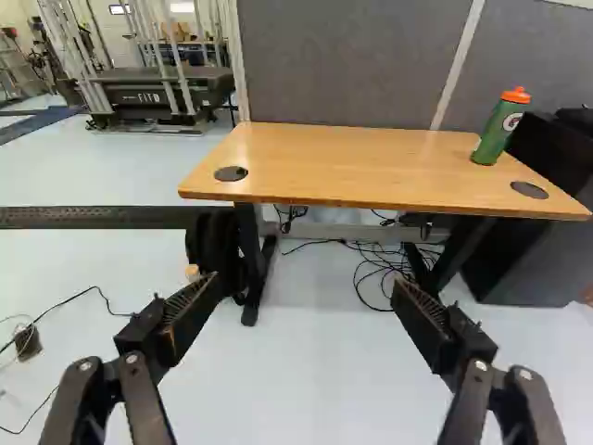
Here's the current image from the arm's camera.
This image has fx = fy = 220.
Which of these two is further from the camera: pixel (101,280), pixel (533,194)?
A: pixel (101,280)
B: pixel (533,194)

A: pixel (101,280)

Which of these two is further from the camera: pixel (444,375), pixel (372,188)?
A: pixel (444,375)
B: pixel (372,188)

B: pixel (372,188)

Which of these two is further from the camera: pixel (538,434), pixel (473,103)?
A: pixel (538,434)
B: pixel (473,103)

B: pixel (473,103)

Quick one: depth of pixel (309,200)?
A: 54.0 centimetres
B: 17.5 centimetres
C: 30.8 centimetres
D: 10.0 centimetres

A: 54.0 centimetres

